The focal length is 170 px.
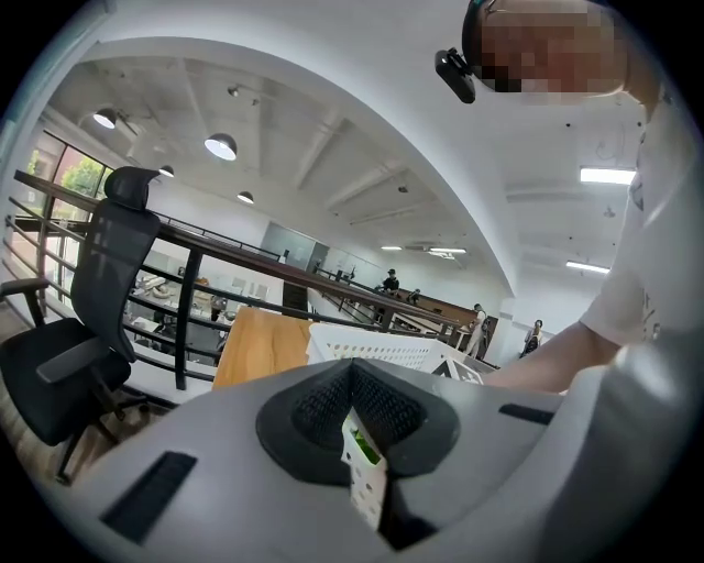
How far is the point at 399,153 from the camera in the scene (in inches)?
43.86

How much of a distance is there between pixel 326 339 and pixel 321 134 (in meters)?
4.118

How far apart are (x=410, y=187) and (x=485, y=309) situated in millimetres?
4081

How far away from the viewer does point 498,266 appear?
2.326m

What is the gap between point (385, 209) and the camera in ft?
16.268

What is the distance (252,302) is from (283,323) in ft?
0.817

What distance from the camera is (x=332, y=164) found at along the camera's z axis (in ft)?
12.388

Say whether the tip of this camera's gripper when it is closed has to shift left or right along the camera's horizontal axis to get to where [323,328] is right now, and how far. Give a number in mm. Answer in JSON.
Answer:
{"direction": "left", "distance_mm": 43}

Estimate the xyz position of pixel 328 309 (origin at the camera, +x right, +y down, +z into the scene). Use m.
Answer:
(-0.643, 0.907, 4.848)

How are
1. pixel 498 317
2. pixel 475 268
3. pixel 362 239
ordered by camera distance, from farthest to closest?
pixel 362 239 > pixel 475 268 > pixel 498 317

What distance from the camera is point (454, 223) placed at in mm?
3913

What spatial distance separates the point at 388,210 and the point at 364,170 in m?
1.632

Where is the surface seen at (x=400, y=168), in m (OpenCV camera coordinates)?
(1.040, -2.259, 2.951)

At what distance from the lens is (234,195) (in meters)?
4.852

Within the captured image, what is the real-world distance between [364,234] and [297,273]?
5.999 metres

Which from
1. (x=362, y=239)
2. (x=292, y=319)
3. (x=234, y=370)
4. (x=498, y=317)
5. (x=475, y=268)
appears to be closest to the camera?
(x=234, y=370)

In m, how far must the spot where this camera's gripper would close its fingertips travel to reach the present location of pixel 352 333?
0.131

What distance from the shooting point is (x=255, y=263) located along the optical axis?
73.2cm

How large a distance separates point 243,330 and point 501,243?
3447mm

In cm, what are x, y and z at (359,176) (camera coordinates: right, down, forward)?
(24.0, -270.4, 395.6)

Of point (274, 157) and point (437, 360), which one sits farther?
point (274, 157)

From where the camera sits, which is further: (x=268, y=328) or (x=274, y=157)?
(x=274, y=157)

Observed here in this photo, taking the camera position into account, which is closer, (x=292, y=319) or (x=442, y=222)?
(x=292, y=319)

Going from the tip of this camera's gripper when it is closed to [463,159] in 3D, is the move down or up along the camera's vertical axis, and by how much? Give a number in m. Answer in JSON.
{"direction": "up", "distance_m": 1.376}

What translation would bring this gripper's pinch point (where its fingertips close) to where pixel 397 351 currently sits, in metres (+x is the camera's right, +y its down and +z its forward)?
(0.084, 0.087, 0.189)

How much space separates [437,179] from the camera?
4.070ft

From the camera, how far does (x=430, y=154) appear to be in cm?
109.5
